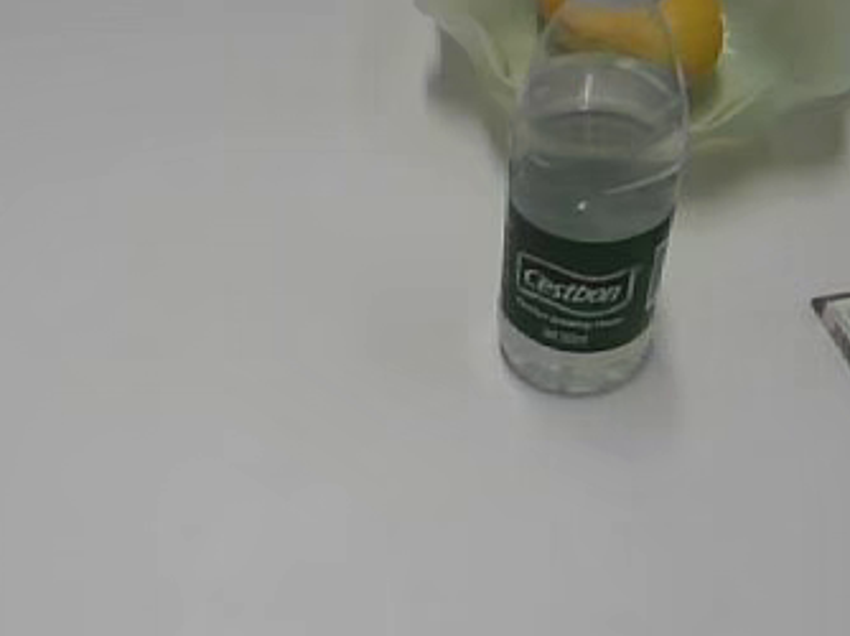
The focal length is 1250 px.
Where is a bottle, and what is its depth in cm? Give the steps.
Location: (599, 136)
Opposite edges: (512, 133), (682, 163)
Span in the image = sqrt((682 - 512)**2 + (163 - 133)**2) = 173 px
True span ~ 5.6 cm
Distance from the camera = focal length * true span / span in the image = 1250 * 5.6 / 173 = 40.5 cm
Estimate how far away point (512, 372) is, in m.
0.484
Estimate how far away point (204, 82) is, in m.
0.617
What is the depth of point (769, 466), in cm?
45.2
